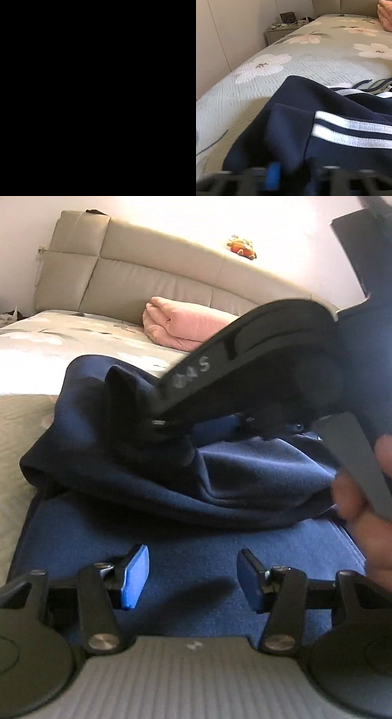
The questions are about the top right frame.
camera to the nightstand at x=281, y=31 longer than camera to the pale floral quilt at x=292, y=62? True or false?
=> True
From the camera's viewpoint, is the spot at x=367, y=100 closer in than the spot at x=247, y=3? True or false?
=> True
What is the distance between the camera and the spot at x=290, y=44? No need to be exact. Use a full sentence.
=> Relative to the camera, the spot at x=290, y=44 sits at a depth of 0.65 meters.
